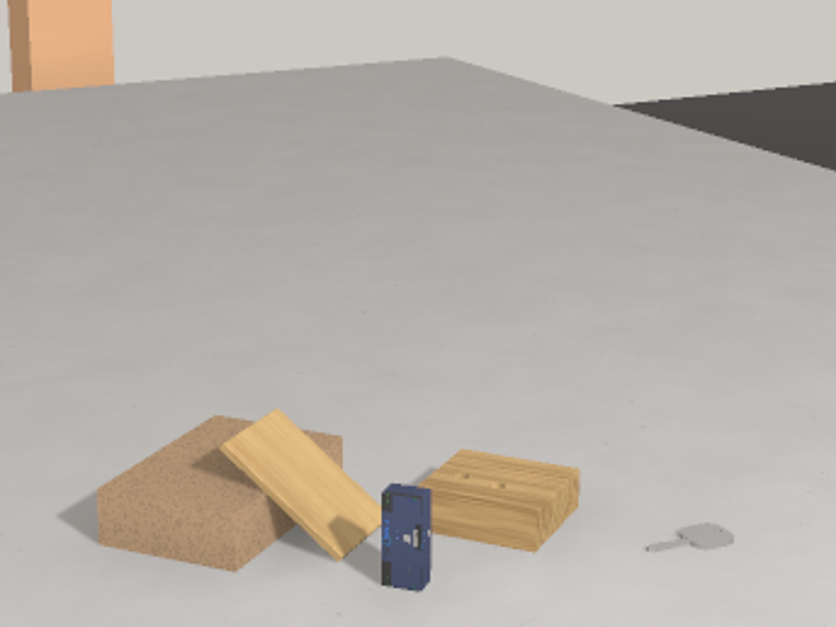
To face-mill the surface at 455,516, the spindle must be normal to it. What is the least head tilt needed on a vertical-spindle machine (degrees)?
90

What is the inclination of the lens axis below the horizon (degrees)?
17

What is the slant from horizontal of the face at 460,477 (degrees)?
0

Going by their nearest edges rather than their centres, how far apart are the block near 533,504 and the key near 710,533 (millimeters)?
55

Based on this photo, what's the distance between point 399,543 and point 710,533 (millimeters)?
188

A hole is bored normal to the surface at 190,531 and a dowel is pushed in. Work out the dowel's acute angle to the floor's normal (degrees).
90

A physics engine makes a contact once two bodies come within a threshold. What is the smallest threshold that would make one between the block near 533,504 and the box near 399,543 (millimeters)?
58

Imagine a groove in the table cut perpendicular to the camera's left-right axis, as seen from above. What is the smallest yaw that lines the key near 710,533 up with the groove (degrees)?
64

